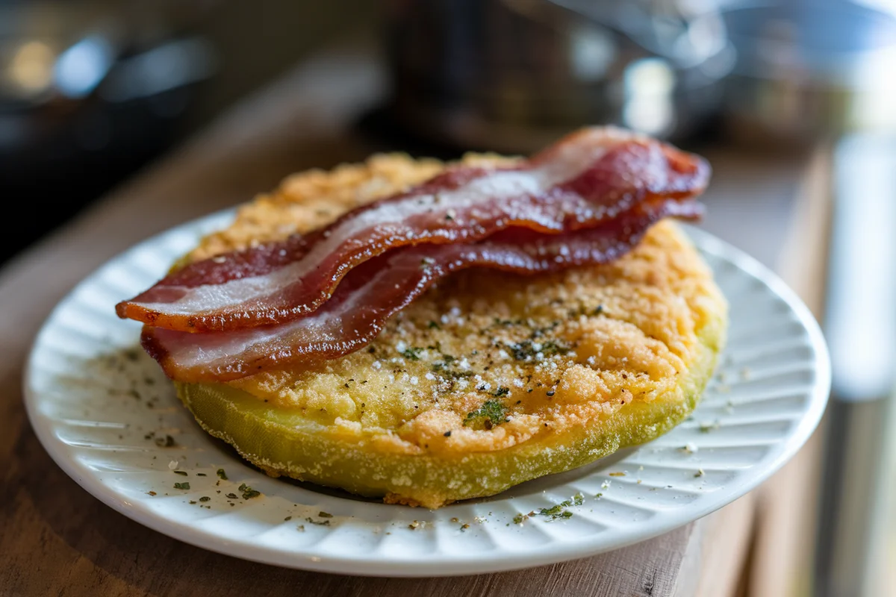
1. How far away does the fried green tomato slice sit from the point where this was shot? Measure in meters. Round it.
0.27m
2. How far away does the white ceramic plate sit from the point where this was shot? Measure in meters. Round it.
0.24m
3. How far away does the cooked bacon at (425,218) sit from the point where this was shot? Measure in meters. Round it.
0.28m
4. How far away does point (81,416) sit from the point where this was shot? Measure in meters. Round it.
0.27m
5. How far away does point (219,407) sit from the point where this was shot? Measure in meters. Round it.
0.26m
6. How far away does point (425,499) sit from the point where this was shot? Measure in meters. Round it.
0.25m
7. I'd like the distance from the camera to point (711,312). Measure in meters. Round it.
0.28m
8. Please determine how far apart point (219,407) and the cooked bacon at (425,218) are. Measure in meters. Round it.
0.06m
